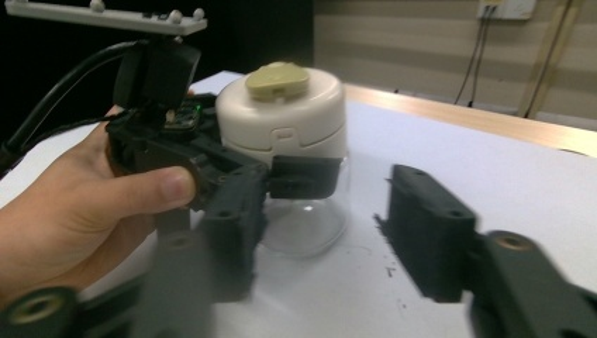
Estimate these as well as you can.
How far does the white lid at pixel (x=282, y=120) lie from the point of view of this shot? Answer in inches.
~6.2 in.
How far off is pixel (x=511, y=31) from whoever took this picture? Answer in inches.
~44.5 in.
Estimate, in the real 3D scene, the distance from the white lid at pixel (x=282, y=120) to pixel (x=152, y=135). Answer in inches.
~2.6 in.
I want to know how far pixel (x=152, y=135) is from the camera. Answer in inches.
~6.1 in.
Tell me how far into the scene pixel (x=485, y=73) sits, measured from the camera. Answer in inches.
~49.4 in.
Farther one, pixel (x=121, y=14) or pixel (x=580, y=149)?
Pixel (x=580, y=149).
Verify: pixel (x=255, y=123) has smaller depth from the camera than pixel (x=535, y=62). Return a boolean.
True
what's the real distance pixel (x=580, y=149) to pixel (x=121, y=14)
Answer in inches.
~17.0 in.
